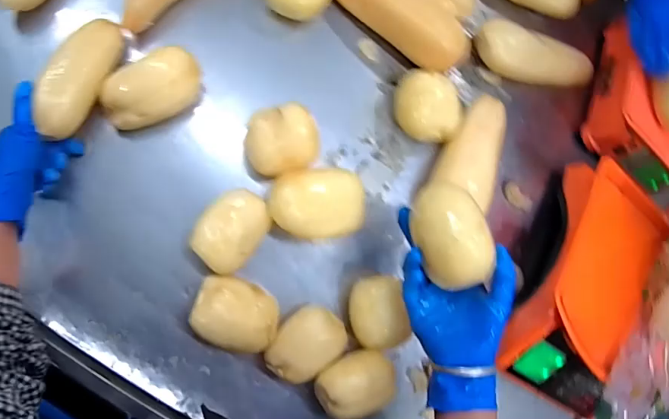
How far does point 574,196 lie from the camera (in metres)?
0.566

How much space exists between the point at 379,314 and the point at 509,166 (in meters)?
0.283

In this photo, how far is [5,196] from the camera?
1.157ft

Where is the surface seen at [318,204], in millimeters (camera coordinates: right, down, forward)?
(-16, -5, 477)

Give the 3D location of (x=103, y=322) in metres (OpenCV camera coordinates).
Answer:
(-0.252, 0.119, 0.457)

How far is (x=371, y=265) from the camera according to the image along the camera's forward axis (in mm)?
527

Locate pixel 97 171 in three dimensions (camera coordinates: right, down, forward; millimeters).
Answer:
(-260, -49, 473)

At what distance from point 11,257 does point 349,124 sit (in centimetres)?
39.1

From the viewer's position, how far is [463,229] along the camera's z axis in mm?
383

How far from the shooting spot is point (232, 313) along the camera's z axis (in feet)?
1.482

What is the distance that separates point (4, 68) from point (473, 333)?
608 millimetres

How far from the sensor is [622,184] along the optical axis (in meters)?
0.501

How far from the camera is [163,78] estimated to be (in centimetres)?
45.1

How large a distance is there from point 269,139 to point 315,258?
5.74 inches

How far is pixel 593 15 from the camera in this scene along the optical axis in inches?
25.79

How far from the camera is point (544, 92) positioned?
1.989 feet

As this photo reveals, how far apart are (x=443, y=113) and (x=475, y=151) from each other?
57 mm

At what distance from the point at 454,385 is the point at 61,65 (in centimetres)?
49.8
